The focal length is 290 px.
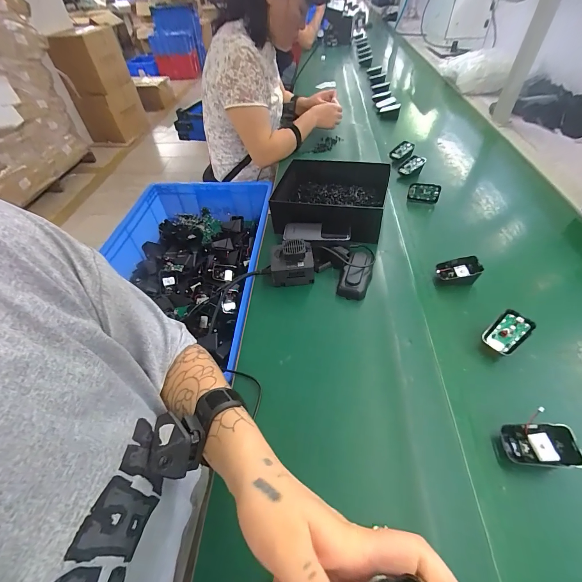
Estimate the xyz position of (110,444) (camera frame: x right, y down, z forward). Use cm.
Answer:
(-12.7, 10.9, 20.8)

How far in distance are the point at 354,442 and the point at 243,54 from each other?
3.028 feet

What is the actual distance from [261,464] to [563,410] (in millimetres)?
413

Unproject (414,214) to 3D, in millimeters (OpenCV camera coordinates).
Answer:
(311, -192, 740)

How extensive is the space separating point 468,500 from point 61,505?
1.243ft

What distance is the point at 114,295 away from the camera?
0.244 metres

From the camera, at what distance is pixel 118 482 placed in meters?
0.208

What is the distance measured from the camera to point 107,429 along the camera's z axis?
0.690ft

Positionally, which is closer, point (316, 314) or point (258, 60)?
point (316, 314)

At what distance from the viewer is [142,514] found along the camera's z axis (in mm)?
233

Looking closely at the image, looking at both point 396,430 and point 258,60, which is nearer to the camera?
point 396,430

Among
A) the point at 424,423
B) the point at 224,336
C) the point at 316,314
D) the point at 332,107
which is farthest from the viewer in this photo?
the point at 332,107

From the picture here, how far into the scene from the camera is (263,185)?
0.888m

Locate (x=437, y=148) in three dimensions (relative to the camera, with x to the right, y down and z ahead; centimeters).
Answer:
(46.8, -45.4, 93.7)

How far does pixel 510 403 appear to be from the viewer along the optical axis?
0.390 meters

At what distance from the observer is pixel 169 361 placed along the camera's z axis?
326mm

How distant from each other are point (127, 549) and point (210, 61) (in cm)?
103.8

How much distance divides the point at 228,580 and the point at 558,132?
4.612ft

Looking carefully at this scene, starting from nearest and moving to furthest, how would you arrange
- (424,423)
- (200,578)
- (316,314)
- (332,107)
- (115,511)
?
1. (115,511)
2. (200,578)
3. (424,423)
4. (316,314)
5. (332,107)

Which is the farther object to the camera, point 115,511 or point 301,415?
point 301,415

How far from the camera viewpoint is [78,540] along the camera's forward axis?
0.180m

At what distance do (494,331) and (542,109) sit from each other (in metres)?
1.027

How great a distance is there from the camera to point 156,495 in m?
0.252
